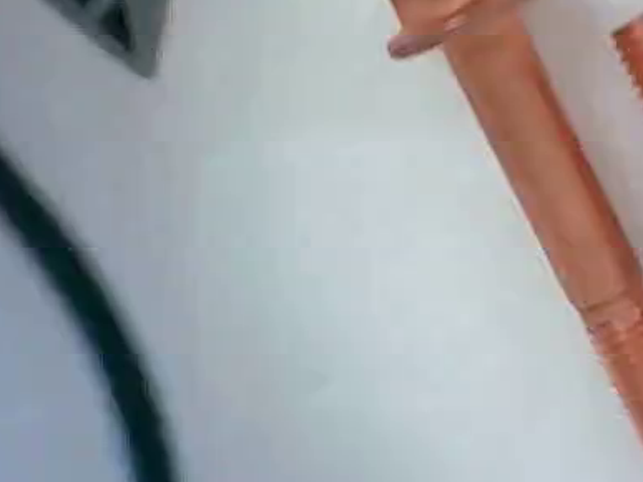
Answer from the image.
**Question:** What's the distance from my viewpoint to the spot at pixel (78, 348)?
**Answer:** 17.1 centimetres

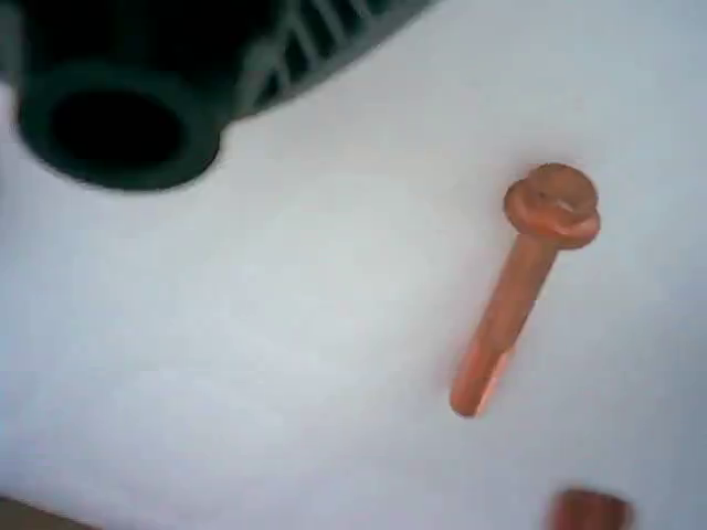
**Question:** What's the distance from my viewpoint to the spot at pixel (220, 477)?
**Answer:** 17.5 centimetres

